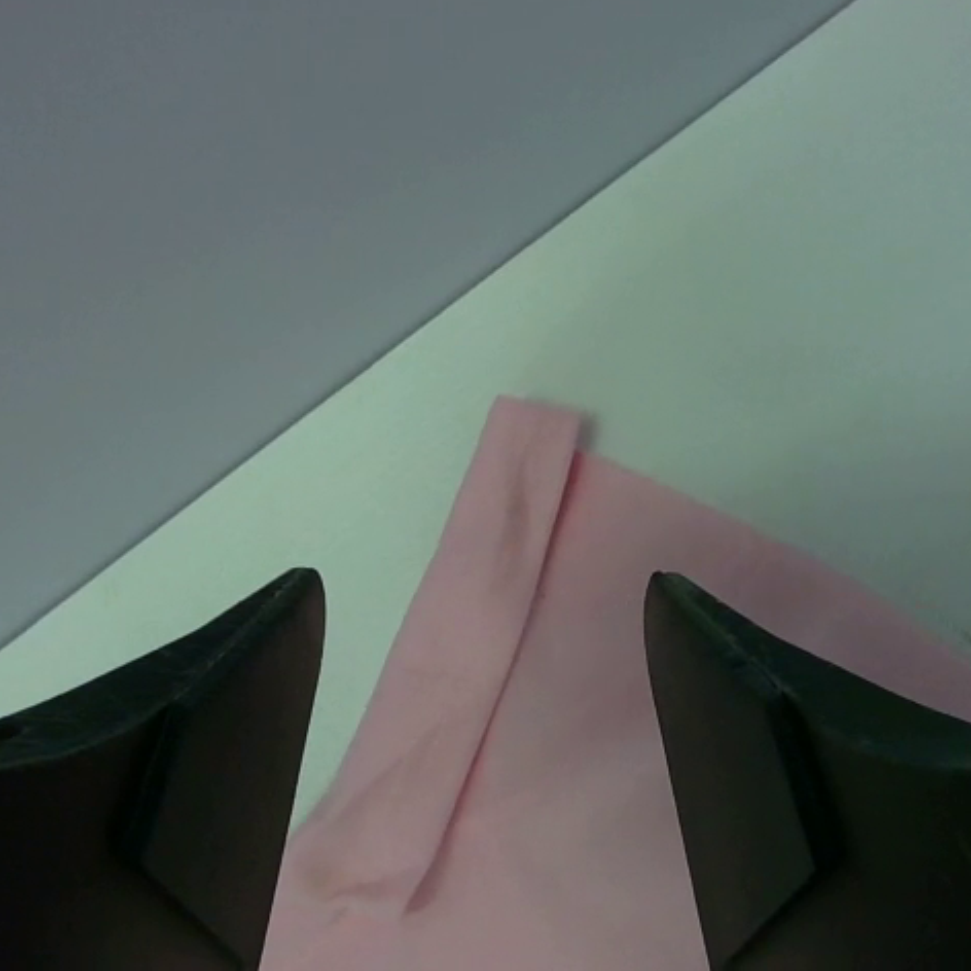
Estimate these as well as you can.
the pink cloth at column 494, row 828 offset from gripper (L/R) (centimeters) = 0.6 right
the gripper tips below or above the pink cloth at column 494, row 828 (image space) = above
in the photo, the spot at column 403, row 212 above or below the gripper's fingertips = above
